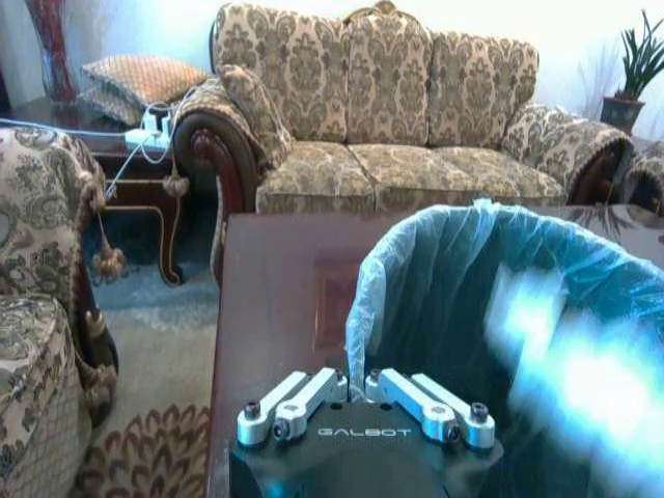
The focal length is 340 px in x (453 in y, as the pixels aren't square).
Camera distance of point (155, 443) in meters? 1.05 meters
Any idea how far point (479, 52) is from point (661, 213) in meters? 1.13 meters
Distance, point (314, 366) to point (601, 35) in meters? 3.12 meters
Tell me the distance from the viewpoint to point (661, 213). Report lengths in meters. 1.61 meters
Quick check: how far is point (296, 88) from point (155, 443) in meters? 1.42 meters
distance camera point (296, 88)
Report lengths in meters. 1.85 meters
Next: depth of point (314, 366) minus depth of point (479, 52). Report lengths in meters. -1.48 meters
